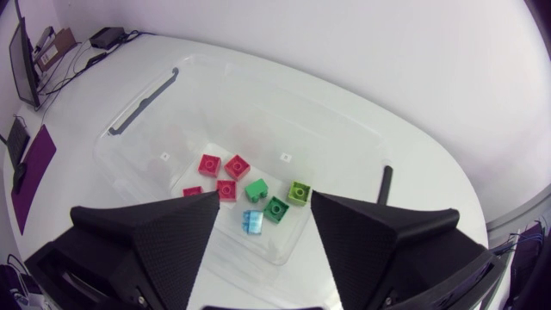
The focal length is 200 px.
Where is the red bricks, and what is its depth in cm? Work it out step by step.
Position in the image: (208, 164)
Opposite edges: (206, 176), (212, 155)
Span in the image = √((212 − 206)² + (176 − 155)²) = 22 px
Actual span ≈ 3.8 cm
Depth = focal length × actual span ÷ span in the image = 200 × 3.8 ÷ 22 = 34.5 cm
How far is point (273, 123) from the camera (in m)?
0.251
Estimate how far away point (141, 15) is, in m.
0.544
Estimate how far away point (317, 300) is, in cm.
23.1
